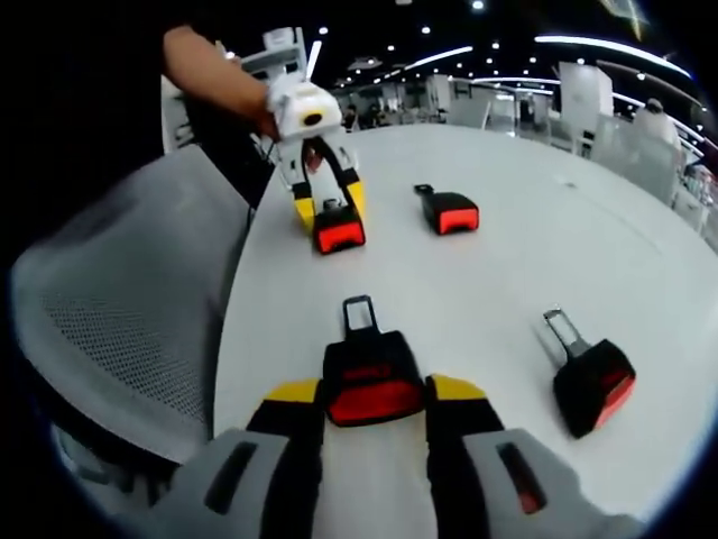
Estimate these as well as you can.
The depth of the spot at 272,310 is 191 millimeters.
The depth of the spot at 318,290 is 202 millimeters.
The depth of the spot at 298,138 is 245 millimeters.
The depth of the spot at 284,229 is 316 millimeters.
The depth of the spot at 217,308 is 225 millimeters.
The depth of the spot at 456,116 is 1373 millimeters.
